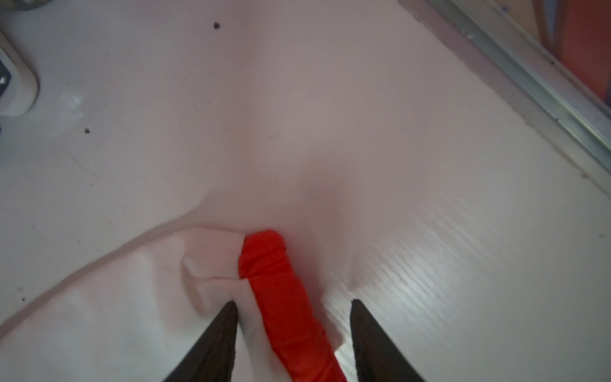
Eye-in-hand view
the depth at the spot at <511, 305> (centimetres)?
roughly 10 cm
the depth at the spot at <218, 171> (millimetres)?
roughly 109 mm
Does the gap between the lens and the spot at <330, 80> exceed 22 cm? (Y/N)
N
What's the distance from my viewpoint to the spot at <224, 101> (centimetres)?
roughly 11 cm
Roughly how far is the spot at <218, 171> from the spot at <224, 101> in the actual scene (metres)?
roughly 0.03 m
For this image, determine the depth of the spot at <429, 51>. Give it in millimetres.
roughly 94 mm
